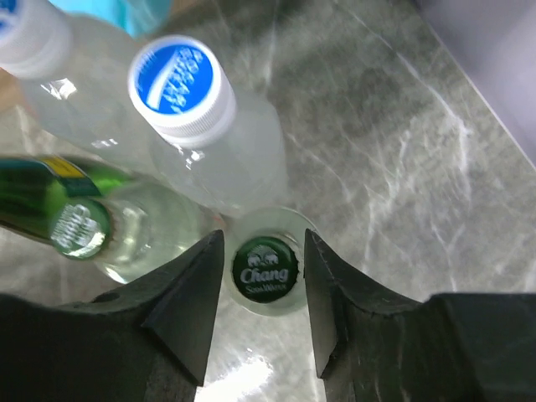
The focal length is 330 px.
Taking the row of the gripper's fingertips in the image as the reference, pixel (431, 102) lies above it.
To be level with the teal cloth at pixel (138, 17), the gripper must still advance 0.21 m.
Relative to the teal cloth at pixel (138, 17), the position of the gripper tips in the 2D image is lower.
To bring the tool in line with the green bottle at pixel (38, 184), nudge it left.
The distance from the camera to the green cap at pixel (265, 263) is 0.13 m.
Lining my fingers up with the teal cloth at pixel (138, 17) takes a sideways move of 0.11 m left.
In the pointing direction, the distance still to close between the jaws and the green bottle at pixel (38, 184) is 0.04 m.
